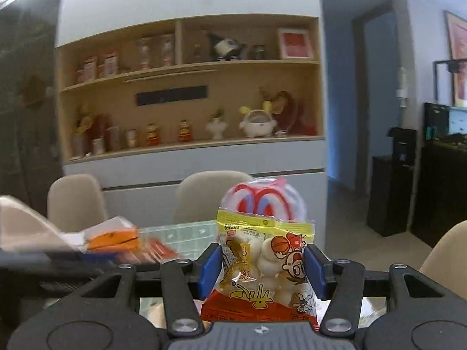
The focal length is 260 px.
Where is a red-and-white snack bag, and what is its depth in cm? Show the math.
Position in the image: (266, 200)
Edges: (228, 190), (304, 203)
Apparent size = sqrt((304 - 228)^2 + (203 - 190)^2) = 77 px
Actual size: about 16.9 cm
Depth = focal length * actual size / apparent size = 260 * 16.9 / 77 = 57.1 cm
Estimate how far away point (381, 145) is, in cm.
260.4
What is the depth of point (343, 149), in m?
3.080
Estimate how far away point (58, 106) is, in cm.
119.1
